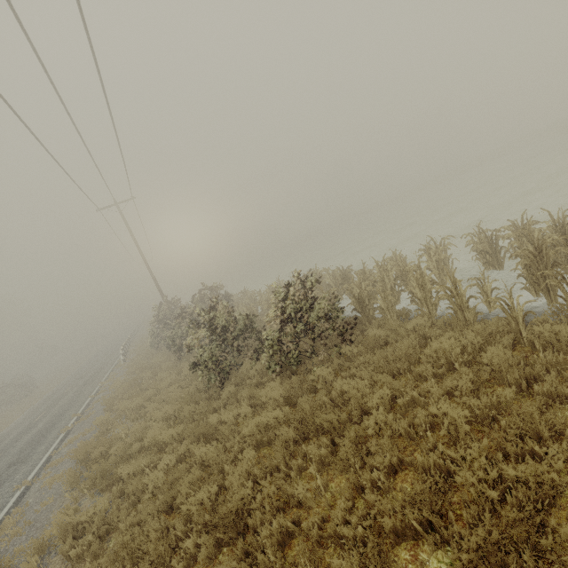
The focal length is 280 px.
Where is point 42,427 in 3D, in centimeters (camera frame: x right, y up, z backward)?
(-1341, -795, -1575)

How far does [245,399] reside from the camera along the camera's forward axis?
826 centimetres

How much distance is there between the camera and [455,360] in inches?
227

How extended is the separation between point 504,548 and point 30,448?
17.9 m

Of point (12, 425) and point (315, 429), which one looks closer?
point (315, 429)

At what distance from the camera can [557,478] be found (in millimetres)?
2984

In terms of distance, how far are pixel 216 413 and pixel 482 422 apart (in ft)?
21.2

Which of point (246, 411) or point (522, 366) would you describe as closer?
point (522, 366)

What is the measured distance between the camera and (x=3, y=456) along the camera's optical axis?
13.7 metres

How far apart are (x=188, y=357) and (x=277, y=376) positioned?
868cm

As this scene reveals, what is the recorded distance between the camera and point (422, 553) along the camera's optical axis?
334 cm

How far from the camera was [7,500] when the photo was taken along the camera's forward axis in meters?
9.06

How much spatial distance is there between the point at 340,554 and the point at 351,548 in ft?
0.56

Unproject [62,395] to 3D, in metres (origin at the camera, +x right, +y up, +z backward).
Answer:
(-17.65, -8.88, -22.64)

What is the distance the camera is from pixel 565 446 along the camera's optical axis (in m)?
3.39

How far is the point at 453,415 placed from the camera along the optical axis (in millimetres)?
4234

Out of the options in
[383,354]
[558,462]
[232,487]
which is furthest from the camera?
[383,354]

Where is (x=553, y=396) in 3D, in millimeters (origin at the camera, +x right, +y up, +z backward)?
(4057, -1691, -4277)

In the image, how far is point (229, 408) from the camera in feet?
25.9

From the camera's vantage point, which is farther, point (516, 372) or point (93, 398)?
point (93, 398)

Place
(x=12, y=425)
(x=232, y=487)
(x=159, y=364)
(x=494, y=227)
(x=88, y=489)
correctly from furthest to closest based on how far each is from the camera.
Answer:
(x=12, y=425)
(x=159, y=364)
(x=494, y=227)
(x=88, y=489)
(x=232, y=487)
